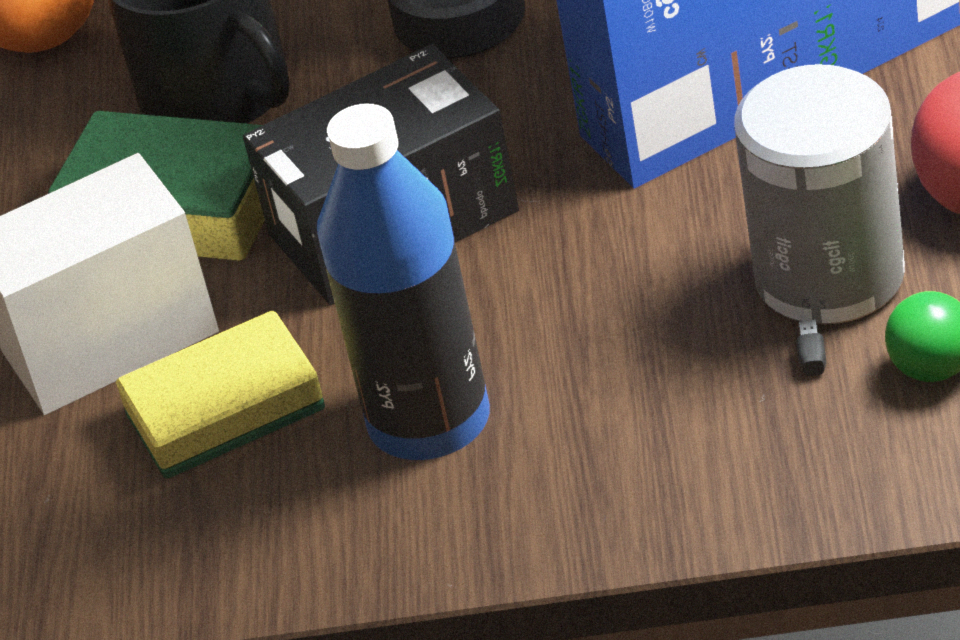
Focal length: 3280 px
The distance between the lens and the can seen at x=820, y=193 is 1.54 m.
The ball seen at x=925, y=336 lies at roughly 1.53 m from the camera.
Along the camera's viewing axis, the bottle seen at x=399, y=294 is 1.50 m out.
